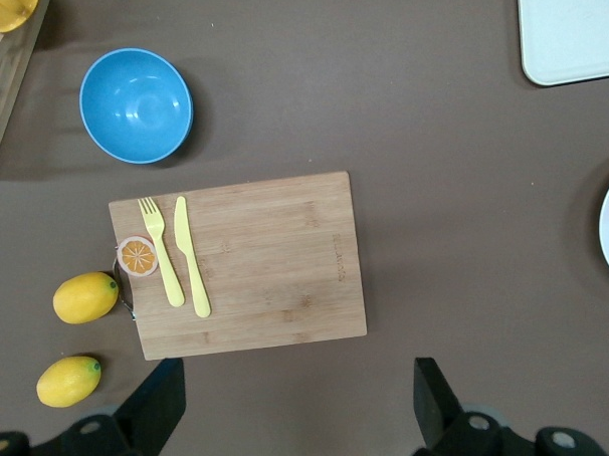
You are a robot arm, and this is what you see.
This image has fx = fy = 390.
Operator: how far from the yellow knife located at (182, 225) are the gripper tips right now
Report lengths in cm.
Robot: 41.5 cm
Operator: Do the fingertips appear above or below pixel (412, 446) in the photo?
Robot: above
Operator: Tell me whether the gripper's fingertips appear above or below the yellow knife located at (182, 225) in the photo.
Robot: below
